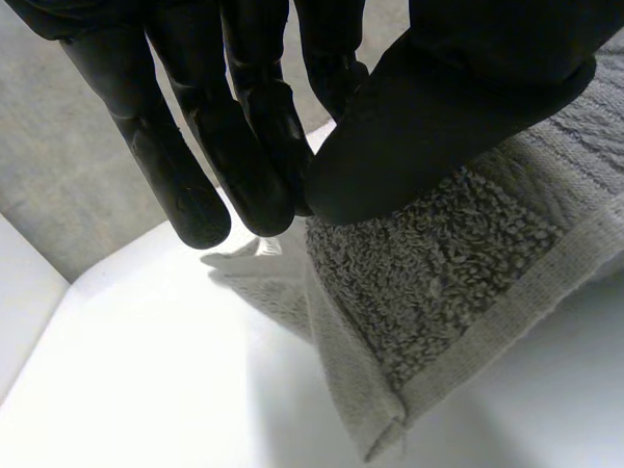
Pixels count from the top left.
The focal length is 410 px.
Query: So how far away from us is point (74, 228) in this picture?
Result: 64.0 centimeters.
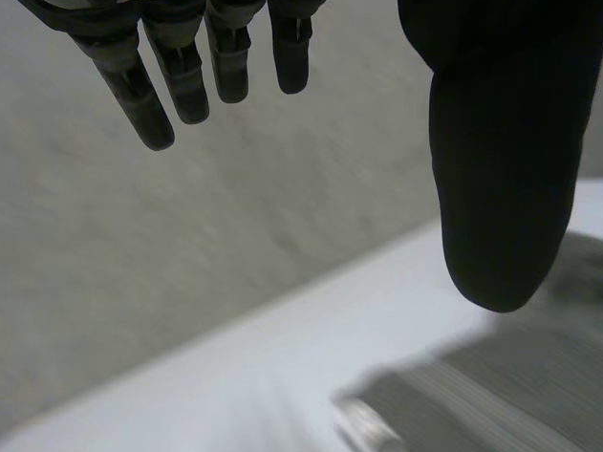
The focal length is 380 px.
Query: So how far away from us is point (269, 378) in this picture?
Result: 46.5 centimeters.
